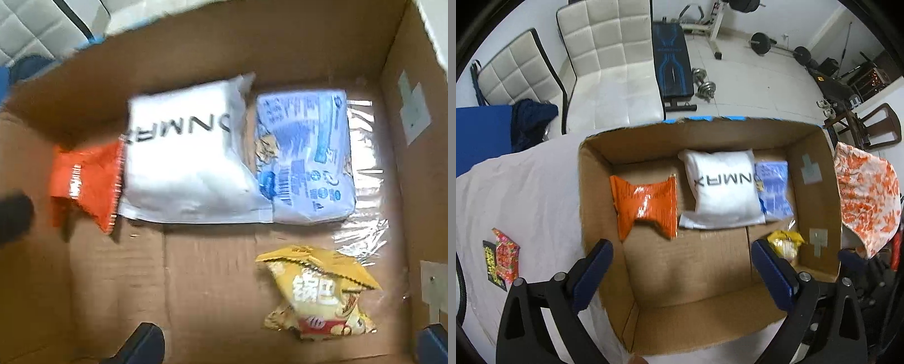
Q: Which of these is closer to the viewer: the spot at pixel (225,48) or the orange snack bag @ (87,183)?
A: The spot at pixel (225,48).
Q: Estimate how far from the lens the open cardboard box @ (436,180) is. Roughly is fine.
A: ~6 in.
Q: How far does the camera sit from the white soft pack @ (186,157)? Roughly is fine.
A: ~8 in.
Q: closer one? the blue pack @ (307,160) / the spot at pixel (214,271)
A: The blue pack @ (307,160).
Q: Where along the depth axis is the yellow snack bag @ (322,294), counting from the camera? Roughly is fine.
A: ~6 in.
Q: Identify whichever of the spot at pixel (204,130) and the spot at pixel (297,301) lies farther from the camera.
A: The spot at pixel (204,130).
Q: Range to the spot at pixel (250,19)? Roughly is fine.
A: ~7 in.
